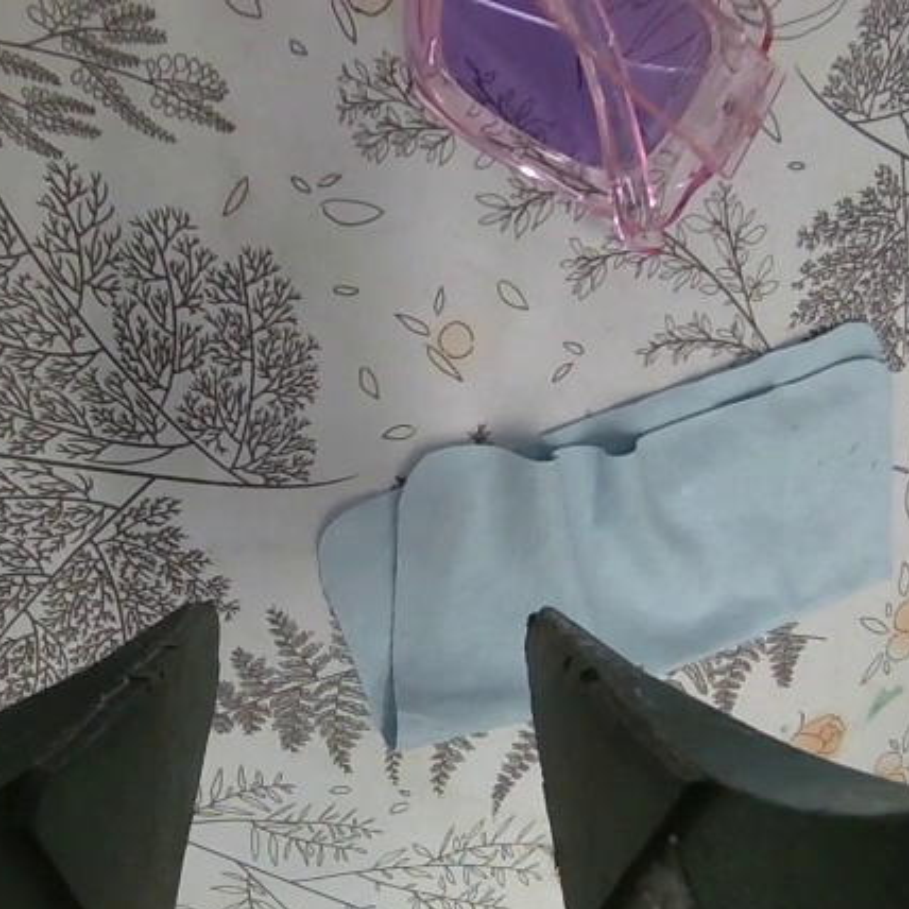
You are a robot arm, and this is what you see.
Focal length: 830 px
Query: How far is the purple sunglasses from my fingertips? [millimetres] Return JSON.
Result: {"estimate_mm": 110}
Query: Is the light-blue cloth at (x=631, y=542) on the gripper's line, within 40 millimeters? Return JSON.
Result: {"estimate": false}
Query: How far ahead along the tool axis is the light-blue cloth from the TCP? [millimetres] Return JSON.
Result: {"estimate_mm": 37}
